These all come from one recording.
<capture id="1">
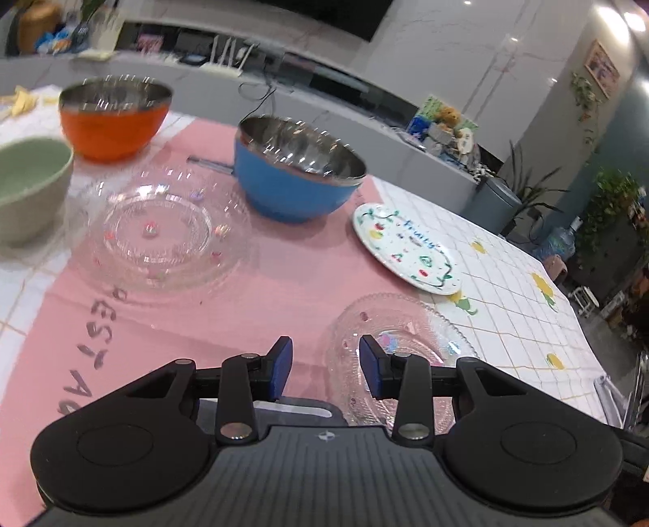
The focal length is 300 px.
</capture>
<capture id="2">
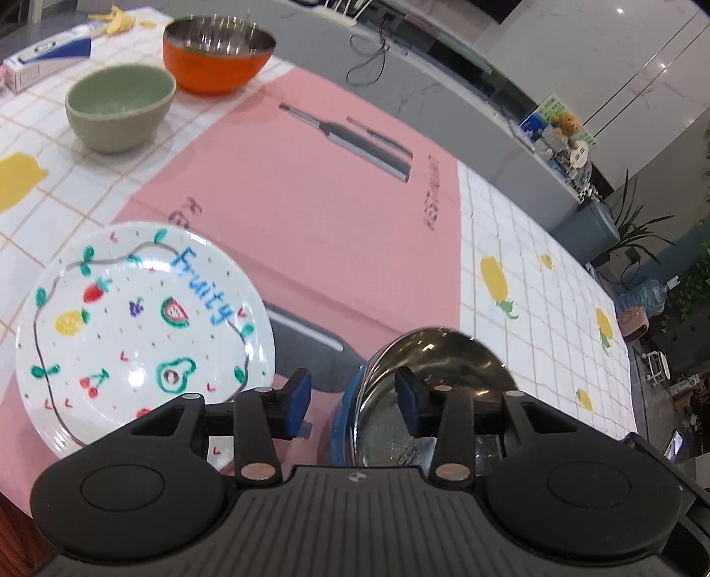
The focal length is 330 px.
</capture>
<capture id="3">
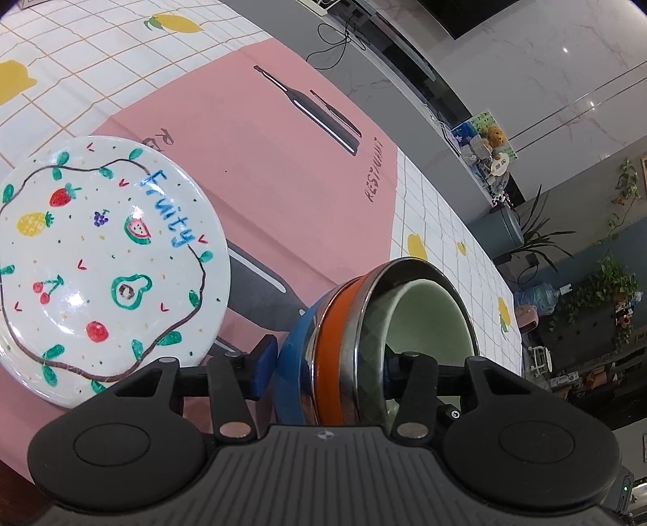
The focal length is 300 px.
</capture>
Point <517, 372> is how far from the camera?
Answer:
53.1 centimeters.
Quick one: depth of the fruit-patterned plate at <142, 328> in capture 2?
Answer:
14.5 centimeters.
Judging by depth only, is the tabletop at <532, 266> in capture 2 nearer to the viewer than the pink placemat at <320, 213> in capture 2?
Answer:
No.
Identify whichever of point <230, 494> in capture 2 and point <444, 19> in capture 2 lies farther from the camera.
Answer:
Point <444, 19> in capture 2.
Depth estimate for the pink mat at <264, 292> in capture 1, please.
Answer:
21.0 centimeters.
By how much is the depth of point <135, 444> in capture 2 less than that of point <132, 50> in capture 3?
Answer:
12.8 centimeters.
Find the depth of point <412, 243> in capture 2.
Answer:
31.3 centimeters.
